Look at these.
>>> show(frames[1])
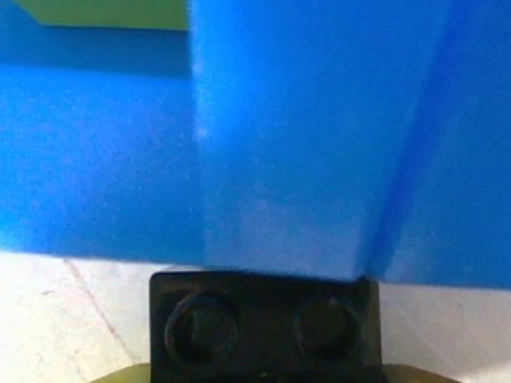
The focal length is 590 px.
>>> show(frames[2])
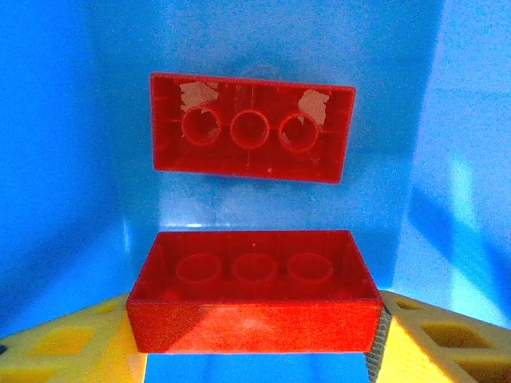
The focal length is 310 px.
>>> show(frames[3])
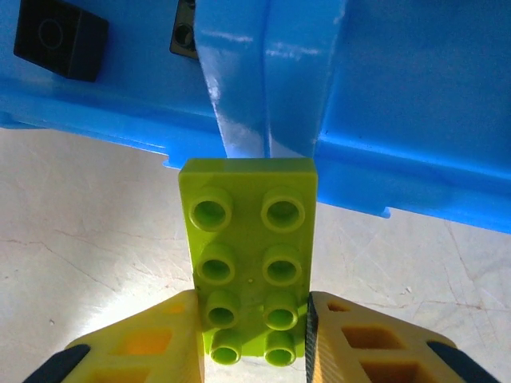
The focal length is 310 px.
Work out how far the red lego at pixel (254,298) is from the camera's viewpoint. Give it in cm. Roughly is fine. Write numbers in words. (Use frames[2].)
eight centimetres
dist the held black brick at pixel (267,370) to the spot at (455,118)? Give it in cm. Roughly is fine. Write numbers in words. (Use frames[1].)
six centimetres
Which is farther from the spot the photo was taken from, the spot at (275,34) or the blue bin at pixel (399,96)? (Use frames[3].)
the blue bin at pixel (399,96)
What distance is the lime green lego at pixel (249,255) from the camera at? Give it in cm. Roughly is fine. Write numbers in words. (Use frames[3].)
eight centimetres
